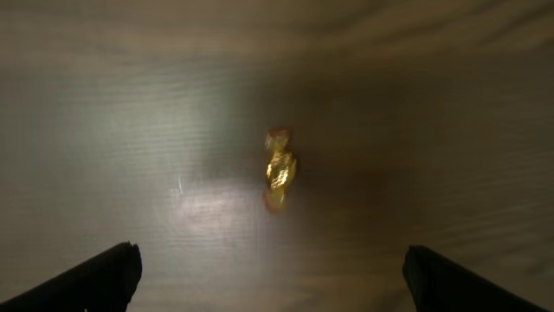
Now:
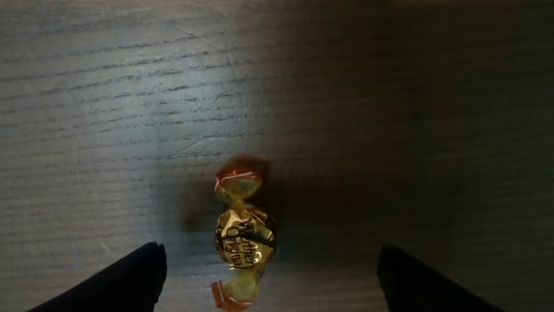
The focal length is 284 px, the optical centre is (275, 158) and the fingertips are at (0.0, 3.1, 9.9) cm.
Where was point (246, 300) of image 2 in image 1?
[278, 208]
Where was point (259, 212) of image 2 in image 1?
[288, 154]
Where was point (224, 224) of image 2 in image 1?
[271, 159]
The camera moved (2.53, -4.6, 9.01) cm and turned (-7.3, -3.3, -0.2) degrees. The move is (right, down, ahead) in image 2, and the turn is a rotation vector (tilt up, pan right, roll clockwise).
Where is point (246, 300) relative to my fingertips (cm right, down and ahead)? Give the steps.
In image 1: (278, 208)
Lens distortion: small
Corrected for the turn = (278, 208) rotated by (7.3, 3.3, 0.2) degrees = (294, 171)
Parallax in y = 171 - 300 = -129 px
Pixels from centre = 171 - 158 = 13 px
Depth = (focal length * move down - pixels from centre * move ahead) / parallax = (284 * (-4.6) - 13 * 9.01) / (-129) = (-1306.4 - 117.13) / (-129) = -1423.53 / (-129) = 11.0 cm
Right of the camera = (x - centre x) * depth / focal length = (246 - 275) * 11.0 / 284 = -1.1 cm
Down from the camera = (y - centre y) * depth / focal length = (300 - 158) * 11.0 / 284 = 5.5 cm
Offset = (right, down, depth) - fingertips = (-1.1, 5.5, 11.0) - (0.0, 3.1, 9.9) = (-1.1, 2.4, 1.1) cm
Would the fingertips close on that exact spot? no
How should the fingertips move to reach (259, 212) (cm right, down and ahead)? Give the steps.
In image 1: (288, 154)
Lens distortion: small
Corrected for the turn = (288, 154) rotated by (7.3, 3.3, 0.2) degrees = (305, 118)
Parallax in y = 118 - 212 = -94 px
Pixels from centre = 118 - 158 = -40 px
Depth = (focal length * move down - pixels from centre * move ahead) / parallax = (284 * (-4.6) - (-40) * 9.01) / (-94) = (-1306.4 - (-360.4)) / (-94) = -946 / (-94) = 10.1 cm
Right of the camera = (x - centre x) * depth / focal length = (259 - 275) * 10.1 / 284 = -0.6 cm
Down from the camera = (y - centre y) * depth / focal length = (212 - 158) * 10.1 / 284 = 1.9 cm
Offset = (right, down, depth) - fingertips = (-0.6, 1.9, 10.1) - (0.0, 3.1, 9.9) = (-0.6, -1.2, 0.2) cm
Would the fingertips close on that exact spot? maybe
